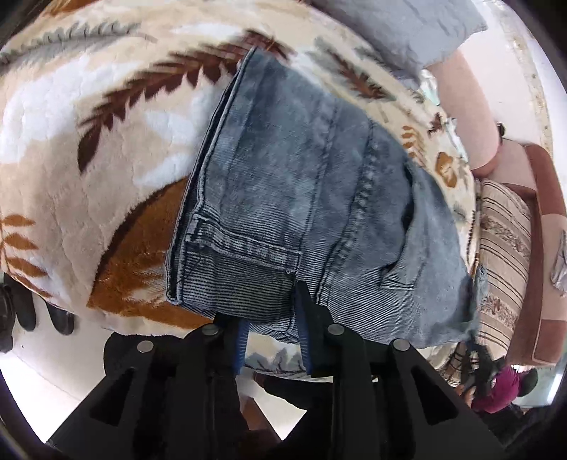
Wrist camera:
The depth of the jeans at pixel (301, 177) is 12.7 cm.
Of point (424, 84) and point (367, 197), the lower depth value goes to point (367, 197).
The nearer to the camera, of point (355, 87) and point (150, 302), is point (150, 302).
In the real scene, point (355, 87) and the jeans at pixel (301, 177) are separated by 21.1 cm, point to point.
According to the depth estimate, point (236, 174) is 10.9 cm from the camera.
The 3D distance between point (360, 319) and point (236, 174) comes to 13.8 cm.
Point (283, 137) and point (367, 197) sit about 7.5 cm from each other.
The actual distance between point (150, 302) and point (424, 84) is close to 73.7 cm.
